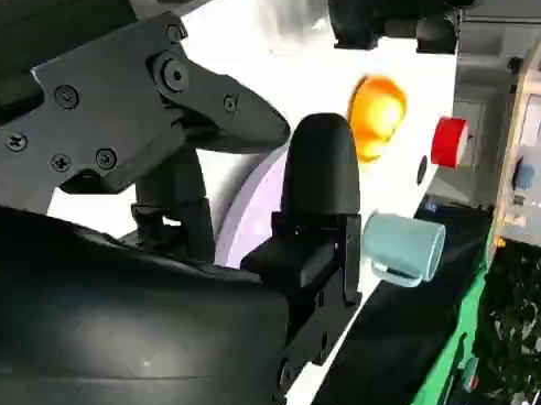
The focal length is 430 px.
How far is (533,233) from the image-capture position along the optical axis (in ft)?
8.37

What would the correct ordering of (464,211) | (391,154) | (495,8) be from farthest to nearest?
(495,8), (464,211), (391,154)

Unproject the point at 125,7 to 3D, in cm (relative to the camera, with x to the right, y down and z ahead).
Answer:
(-32.8, -44.3, 99.0)

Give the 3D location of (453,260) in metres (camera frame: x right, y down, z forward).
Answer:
(0.482, 0.153, 1.112)

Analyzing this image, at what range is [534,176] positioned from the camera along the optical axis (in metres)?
2.36

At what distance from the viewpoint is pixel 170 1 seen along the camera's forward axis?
1.09 m

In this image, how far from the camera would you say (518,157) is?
229.3cm

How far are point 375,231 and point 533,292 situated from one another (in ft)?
13.61

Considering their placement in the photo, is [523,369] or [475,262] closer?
[475,262]

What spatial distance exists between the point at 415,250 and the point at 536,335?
433.3cm

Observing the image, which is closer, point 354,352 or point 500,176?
point 354,352

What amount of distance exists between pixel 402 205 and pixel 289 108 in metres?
0.45

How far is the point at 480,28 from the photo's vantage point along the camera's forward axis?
8.064 ft

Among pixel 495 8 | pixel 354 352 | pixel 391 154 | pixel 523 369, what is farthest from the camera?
pixel 523 369

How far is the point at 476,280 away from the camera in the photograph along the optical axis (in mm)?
1105

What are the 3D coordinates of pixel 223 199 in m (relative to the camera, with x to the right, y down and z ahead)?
(-0.032, -0.002, 0.303)

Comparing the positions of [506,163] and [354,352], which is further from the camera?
[506,163]

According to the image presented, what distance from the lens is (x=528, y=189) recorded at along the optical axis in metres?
2.42

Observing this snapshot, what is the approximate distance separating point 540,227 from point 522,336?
6.483ft

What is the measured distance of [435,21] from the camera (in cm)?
25.3

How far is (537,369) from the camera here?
3.82 metres

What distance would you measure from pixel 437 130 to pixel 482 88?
1.61m

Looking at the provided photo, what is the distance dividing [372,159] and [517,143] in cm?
203.5
